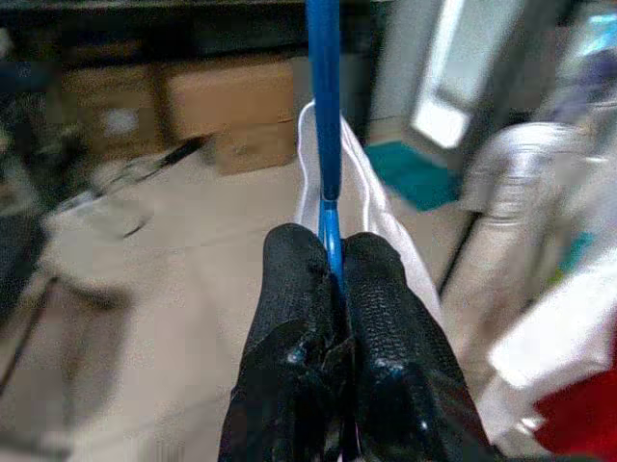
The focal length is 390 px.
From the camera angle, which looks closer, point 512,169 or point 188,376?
point 512,169

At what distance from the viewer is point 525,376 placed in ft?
1.431

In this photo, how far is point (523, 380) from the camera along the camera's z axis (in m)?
0.437

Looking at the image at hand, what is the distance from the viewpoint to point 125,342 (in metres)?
0.994

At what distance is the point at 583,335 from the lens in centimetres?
39.5

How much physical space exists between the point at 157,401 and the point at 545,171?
0.905 m

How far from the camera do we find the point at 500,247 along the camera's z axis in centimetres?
48.9

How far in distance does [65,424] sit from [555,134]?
1081mm

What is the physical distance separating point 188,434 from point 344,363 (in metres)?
0.941

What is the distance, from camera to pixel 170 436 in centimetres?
83.8

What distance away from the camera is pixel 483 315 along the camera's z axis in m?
0.538

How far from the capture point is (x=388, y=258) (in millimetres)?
82

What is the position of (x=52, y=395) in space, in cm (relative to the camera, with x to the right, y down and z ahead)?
(-62.0, 40.4, 89.5)

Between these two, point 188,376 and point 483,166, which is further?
point 188,376

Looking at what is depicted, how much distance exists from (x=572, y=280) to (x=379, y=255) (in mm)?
445

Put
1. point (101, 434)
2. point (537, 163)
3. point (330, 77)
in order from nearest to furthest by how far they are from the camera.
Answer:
1. point (330, 77)
2. point (537, 163)
3. point (101, 434)

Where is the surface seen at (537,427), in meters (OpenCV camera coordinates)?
(0.348, 0.322, 0.606)

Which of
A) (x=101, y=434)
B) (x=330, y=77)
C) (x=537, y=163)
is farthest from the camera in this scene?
(x=101, y=434)

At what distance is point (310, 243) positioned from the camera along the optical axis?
86 mm

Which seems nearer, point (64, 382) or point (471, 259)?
point (471, 259)

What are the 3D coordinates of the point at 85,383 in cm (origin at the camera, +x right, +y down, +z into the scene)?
(-55.3, 38.5, 91.4)

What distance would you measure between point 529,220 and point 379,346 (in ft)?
1.610

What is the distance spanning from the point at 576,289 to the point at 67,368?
42.28 inches
